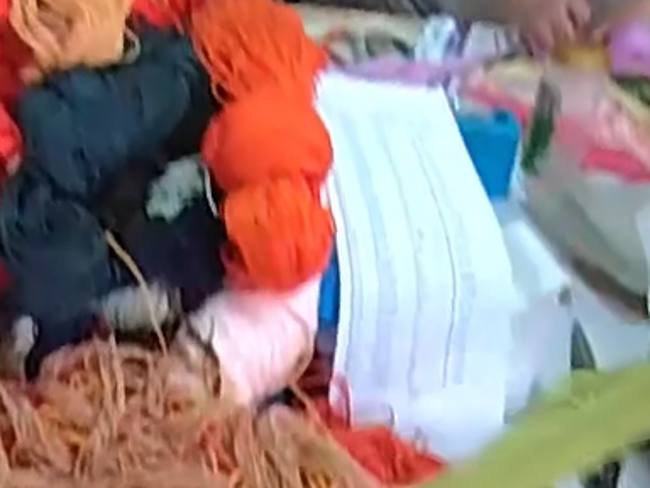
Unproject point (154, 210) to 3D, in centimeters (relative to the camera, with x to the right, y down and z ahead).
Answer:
(-9.9, -1.9, 60.8)

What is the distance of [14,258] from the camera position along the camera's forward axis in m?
0.532

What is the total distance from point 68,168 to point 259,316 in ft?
0.453

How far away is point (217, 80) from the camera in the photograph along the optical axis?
0.656m

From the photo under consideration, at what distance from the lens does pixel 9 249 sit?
0.535 meters

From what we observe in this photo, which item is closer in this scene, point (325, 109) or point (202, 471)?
point (202, 471)

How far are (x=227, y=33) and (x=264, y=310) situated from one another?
199 millimetres

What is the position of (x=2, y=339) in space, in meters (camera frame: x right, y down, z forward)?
(-0.187, 0.055, 0.601)

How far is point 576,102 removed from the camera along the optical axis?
1032 millimetres

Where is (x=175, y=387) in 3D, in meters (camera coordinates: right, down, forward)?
(-0.083, 0.079, 0.580)

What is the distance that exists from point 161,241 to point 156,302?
3.8 centimetres

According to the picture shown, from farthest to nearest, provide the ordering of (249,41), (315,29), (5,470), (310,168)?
(315,29) > (249,41) > (310,168) > (5,470)

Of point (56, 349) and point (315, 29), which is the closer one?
point (56, 349)

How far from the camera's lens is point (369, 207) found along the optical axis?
686 mm

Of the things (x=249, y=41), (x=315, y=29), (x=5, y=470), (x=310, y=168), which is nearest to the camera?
(x=5, y=470)

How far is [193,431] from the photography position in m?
0.573

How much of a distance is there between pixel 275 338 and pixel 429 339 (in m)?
0.122

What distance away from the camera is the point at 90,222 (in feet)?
1.822

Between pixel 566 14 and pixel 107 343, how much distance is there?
89.4 cm

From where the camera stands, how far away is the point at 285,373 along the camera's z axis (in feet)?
2.051

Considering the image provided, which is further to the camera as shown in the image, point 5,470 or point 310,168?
point 310,168

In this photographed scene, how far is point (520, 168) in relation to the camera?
3.388 feet

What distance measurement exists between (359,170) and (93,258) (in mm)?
216
